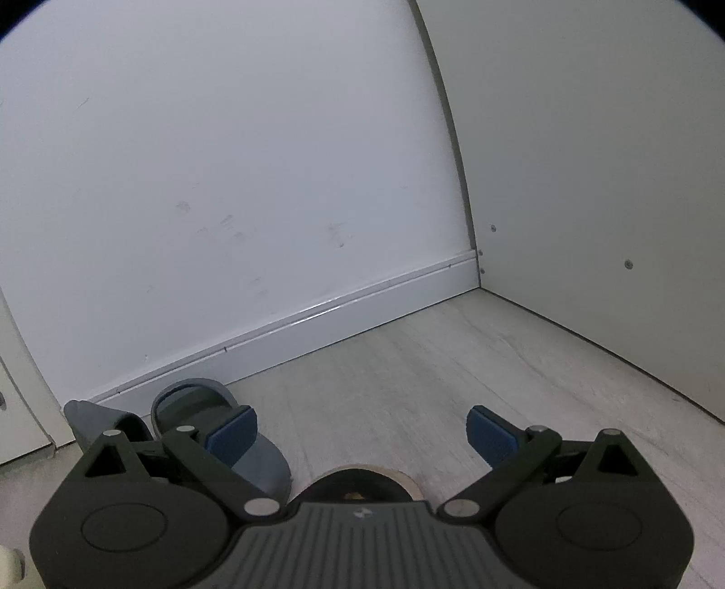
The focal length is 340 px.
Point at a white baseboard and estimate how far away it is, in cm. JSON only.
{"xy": [335, 320], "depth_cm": 48.6}
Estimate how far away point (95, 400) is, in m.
0.377
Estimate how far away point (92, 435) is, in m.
0.227
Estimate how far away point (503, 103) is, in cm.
34.0
